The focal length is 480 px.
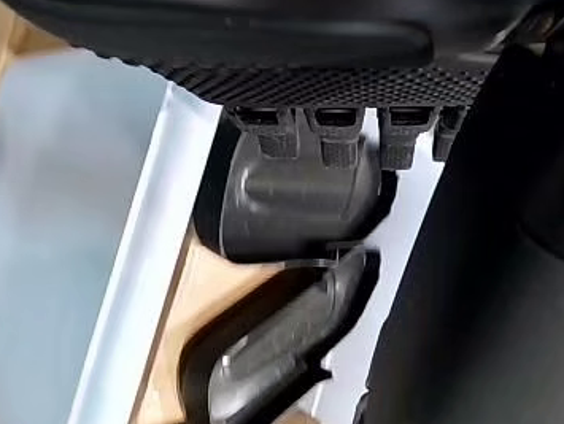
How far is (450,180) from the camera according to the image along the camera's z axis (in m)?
0.070

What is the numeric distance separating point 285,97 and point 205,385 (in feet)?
1.293

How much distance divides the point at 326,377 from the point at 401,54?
523 mm

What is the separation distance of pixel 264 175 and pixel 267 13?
38.2cm

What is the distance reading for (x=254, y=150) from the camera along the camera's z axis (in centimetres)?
42.3

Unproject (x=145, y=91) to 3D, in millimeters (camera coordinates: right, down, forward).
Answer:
(-96, -87, 374)

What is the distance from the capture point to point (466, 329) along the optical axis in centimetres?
7.0

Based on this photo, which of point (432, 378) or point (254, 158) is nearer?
point (432, 378)

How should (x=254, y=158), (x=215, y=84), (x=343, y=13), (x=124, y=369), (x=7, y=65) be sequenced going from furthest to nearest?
(x=7, y=65) > (x=254, y=158) > (x=124, y=369) > (x=215, y=84) > (x=343, y=13)

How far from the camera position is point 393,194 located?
61.8 centimetres

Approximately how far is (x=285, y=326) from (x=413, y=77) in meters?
0.451

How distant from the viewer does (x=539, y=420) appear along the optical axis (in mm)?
70

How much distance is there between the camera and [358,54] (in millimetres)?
62

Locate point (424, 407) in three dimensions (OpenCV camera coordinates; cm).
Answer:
(2.4, 3.3, 8.0)

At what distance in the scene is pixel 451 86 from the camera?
0.084m

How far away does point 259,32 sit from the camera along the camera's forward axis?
61 millimetres

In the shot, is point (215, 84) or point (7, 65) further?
point (7, 65)

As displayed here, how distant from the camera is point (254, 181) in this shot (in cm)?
43.3

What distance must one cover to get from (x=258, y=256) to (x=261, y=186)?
6.9 cm

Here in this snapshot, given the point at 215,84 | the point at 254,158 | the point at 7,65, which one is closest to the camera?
the point at 215,84

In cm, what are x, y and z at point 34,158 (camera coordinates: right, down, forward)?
(-20.6, -4.6, 46.2)
